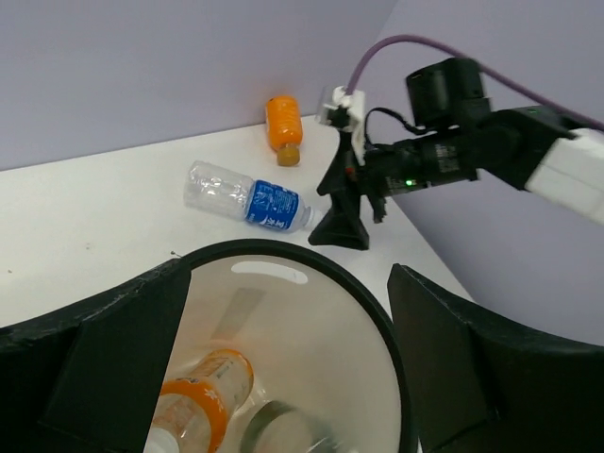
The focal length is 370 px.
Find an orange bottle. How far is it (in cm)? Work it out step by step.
Location: (283, 127)
Edges: (282, 95), (287, 166)
Size in pixels = √((287 - 282)² + (166 - 95)²) = 71 px
Physical size ≈ 12.8 cm
Distance = focal length · physical size / size in pixels = 370 · 12.8 / 71 = 66.7 cm
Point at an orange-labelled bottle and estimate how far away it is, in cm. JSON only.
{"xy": [203, 396], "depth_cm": 26.7}
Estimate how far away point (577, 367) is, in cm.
4.9
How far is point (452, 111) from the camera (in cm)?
35.8
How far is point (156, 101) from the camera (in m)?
0.527
